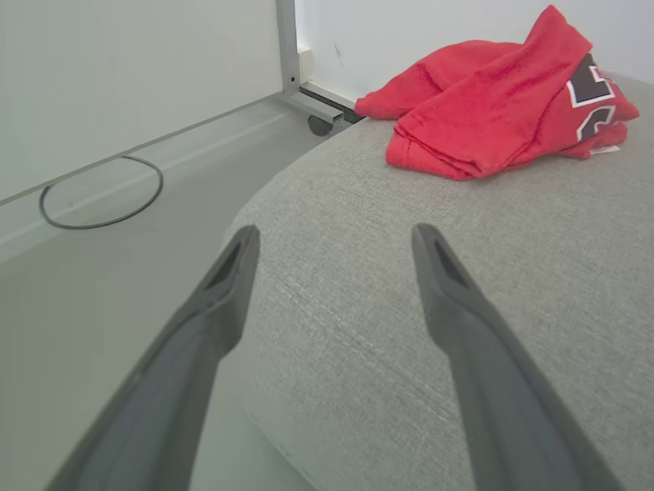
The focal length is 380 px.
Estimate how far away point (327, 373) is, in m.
0.224
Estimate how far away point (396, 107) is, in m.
0.345
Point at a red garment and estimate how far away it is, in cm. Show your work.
Position in the image: (497, 105)
Edge pixels: (386, 153), (597, 70)
Apparent span = √((597 − 386)² + (153 − 70)²) = 227 px
True span ≈ 15.8 cm
Distance from the camera = focal length × true span ÷ apparent span = 380 × 15.8 ÷ 227 = 26.4 cm
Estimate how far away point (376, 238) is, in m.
0.248
